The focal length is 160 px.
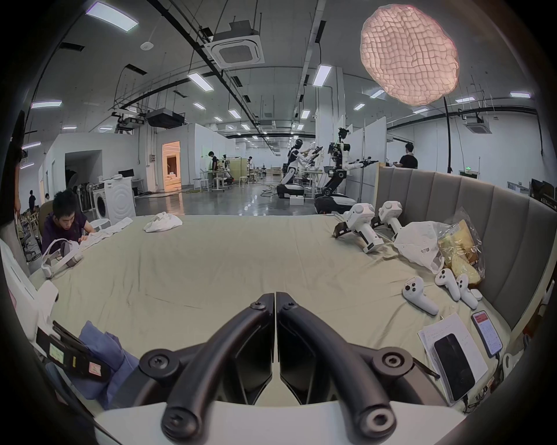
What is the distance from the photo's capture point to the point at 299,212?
3.031 meters

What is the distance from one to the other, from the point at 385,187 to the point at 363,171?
8.363 ft

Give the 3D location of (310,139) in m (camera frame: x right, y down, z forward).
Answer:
(1.406, -3.710, 6.617)

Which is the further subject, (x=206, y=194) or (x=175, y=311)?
(x=206, y=194)

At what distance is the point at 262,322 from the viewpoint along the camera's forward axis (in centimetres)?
7.5

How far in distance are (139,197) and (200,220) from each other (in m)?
7.082

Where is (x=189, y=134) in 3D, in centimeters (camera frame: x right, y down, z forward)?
(-380.2, -377.6, 569.6)

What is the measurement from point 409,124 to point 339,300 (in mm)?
8993

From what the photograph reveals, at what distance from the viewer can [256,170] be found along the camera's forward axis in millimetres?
6673

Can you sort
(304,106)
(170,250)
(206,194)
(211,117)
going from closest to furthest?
(170,250) → (206,194) → (304,106) → (211,117)

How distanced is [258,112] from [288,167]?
191.70 inches

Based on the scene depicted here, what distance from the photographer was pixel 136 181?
206.04 inches

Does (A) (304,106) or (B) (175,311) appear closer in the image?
(B) (175,311)

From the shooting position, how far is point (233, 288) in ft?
1.329

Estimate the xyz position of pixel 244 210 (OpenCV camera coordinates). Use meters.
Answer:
(-0.671, -0.241, 3.199)

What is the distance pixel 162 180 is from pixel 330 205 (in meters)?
7.158

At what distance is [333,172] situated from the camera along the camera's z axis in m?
2.580

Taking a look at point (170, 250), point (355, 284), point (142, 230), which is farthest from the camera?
point (142, 230)

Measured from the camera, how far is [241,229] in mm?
824

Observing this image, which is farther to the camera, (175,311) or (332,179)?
(332,179)

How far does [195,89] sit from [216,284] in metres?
7.631

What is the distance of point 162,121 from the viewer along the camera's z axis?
4830mm

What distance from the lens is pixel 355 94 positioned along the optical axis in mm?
4907
